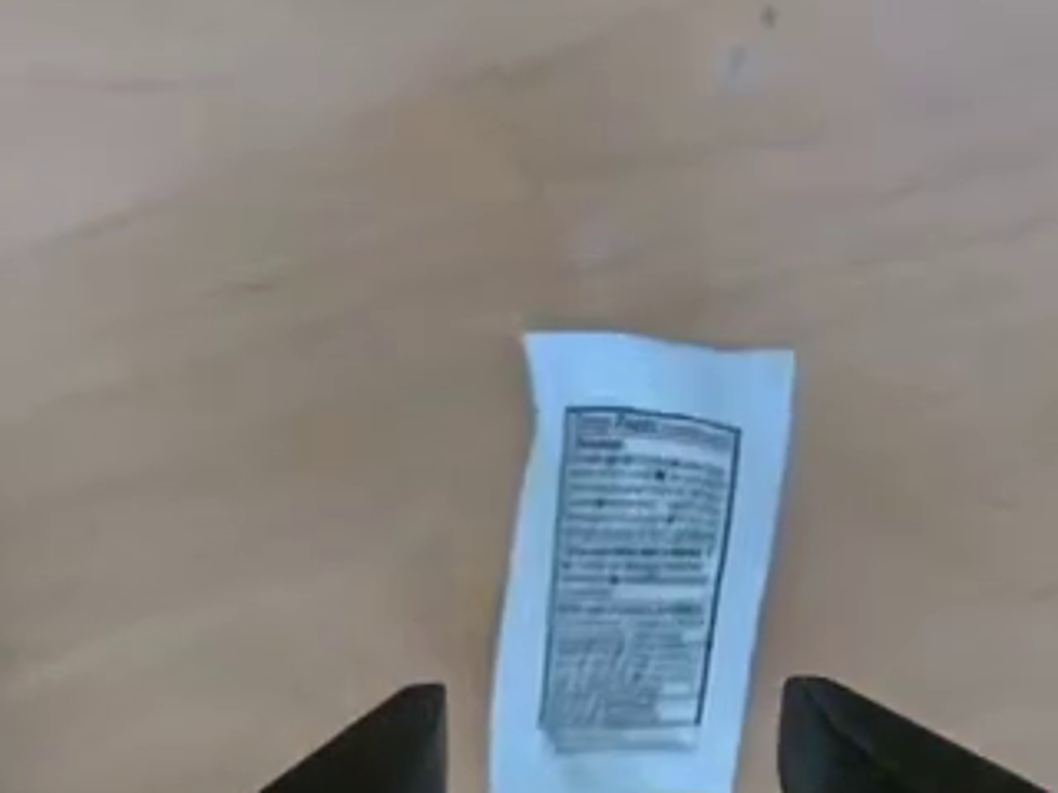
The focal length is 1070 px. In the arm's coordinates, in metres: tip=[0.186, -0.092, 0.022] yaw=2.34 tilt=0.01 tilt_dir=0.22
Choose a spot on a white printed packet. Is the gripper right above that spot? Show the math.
White printed packet: pixel (659, 417)
Going straight down, the gripper lands at: (590, 600)
Error right in the image ≈ 0.007 m
Error up in the image ≈ 0.023 m
Image right, in the arm's axes = (cos(yaw), sin(yaw)) = (cos(2.34), sin(2.34)) = (-0.696, 0.718)
Image up, in the arm's axes = (-sin(yaw), cos(yaw)) = (-0.718, -0.696)
Move = error right * image right + error up * image up = 0.007 * (-0.696, 0.718) + 0.023 * (-0.718, -0.696) = (-0.021, -0.011) m
Goal = tip + move = (0.186, -0.092) + (-0.021, -0.011) = (0.165, -0.103) m
Distance to move = sqrt((-0.021)^2 + (-0.011)^2) = 0.024 m
Lined up (within 0.02 m)? 0.024 >= 0.02, so no
